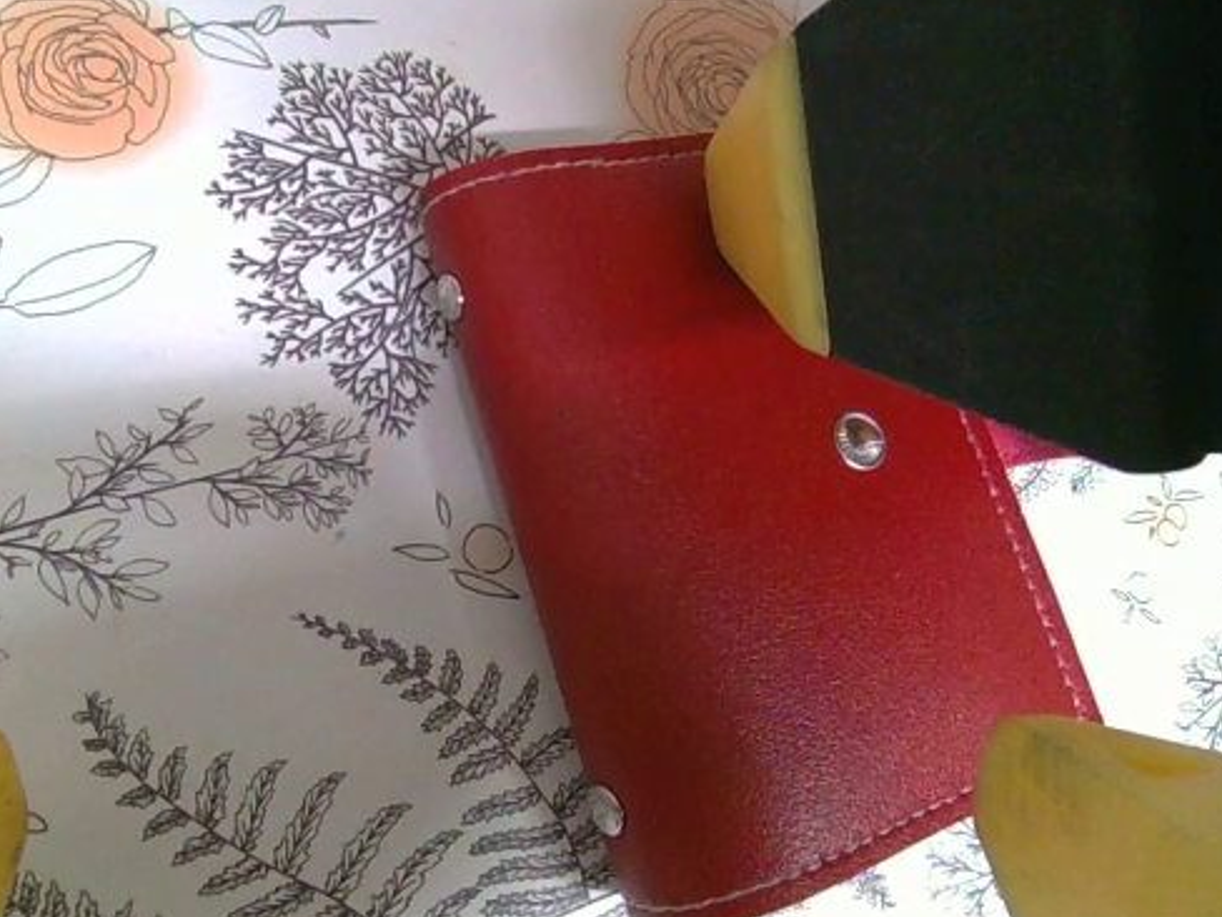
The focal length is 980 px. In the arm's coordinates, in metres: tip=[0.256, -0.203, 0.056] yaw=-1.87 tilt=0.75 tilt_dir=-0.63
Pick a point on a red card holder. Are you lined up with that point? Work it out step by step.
Red card holder: pixel (749, 610)
Where the gripper would land if it went straight down: (412, 737)
Gap right in the image: about 0.041 m
Gap up in the image: about 0.016 m
Image right, in the arm's axes = (cos(yaw), sin(yaw)) = (cos(-1.87), sin(-1.87)) = (-0.295, -0.956)
Image up, in the arm's axes = (-sin(yaw), cos(yaw)) = (0.956, -0.295)
Move = gap right * image right + gap up * image up = 0.041 * (-0.295, -0.956) + 0.016 * (0.956, -0.295) = (0.003, -0.044) m
Target = tip + move = (0.256, -0.203) + (0.003, -0.044) = (0.259, -0.247) m
Distance to move = sqrt(0.003^2 + (-0.044)^2) = 0.044 m
Lined up (within 0.02 m)? 0.044 >= 0.02, so no
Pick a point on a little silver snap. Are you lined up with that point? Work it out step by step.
Little silver snap: pixel (857, 437)
Where the gripper would land if it went straight down: (412, 737)
Gap right in the image: about 0.061 m
Gap up in the image: about 0.040 m
Image right, in the arm's axes = (cos(yaw), sin(yaw)) = (cos(-1.87), sin(-1.87)) = (-0.295, -0.956)
Image up, in the arm's axes = (-sin(yaw), cos(yaw)) = (0.956, -0.295)
Move = gap right * image right + gap up * image up = 0.061 * (-0.295, -0.956) + 0.040 * (0.956, -0.295) = (0.020, -0.070) m
Target = tip + move = (0.256, -0.203) + (0.020, -0.070) = (0.276, -0.273) m
Distance to move = sqrt(0.020^2 + (-0.070)^2) = 0.073 m
Lined up (within 0.02 m)? 0.073 >= 0.02, so no
